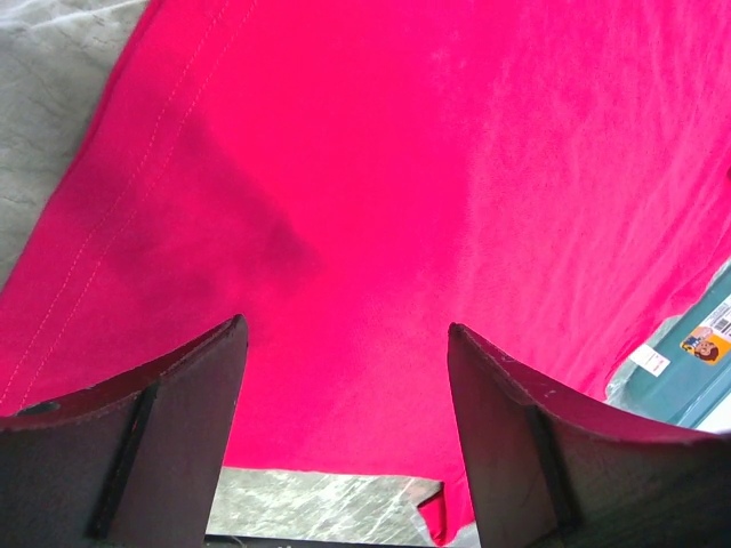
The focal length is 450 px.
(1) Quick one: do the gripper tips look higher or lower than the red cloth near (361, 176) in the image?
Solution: Lower.
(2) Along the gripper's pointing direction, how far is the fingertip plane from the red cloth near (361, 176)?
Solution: About 0.079 m.
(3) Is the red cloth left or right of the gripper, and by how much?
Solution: 0.004 m right.
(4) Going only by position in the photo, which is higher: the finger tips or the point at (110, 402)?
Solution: The finger tips.
